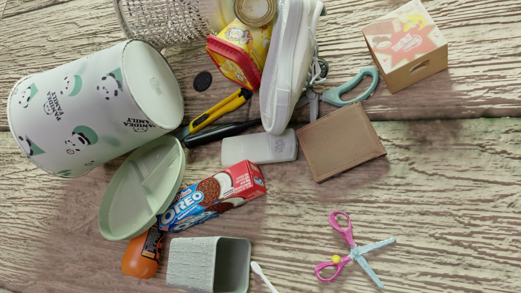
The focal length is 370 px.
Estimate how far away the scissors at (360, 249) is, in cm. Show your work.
Edges: (341, 211), (324, 281)
True size across the view ≈ 11.1 cm
Apparent size = √((341 − 324)² + (281 − 211)²) = 72 px
Distance from the camera = focal length × true size ÷ apparent size = 370 × 11.1 ÷ 72 = 57.0 cm
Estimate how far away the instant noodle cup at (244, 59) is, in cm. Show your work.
Edges: (237, 18), (237, 83)
True size across the view ≈ 12.2 cm
Apparent size = 83 − 18 = 65 px
Distance from the camera = focal length × true size ÷ apparent size = 370 × 12.2 ÷ 65 = 69.4 cm
